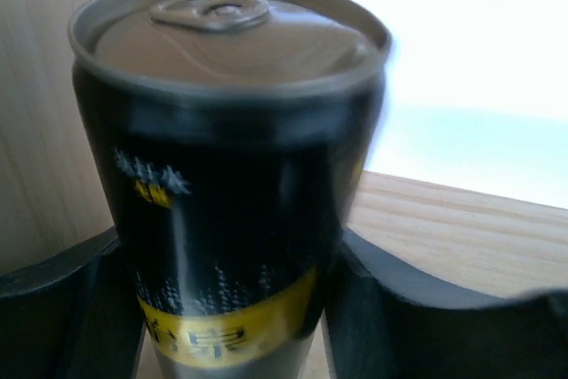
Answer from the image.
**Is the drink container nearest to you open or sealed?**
Sealed

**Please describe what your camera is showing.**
A close, slightly blurry view shows a black can with a yellow band and a silver top between dark gripper fingers, with light wood and a bright area behind it.

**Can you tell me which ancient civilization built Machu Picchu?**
Machu Picchu was built by the Inca civilization.

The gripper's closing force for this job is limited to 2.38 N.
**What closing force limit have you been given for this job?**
My closing force is limited to 2.38 N.

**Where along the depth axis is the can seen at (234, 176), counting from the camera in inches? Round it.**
Looks like 3 inches.

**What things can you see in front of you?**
I can see a drink can, a pale wooden surface, and dark gripper fingers on both sides of the can.

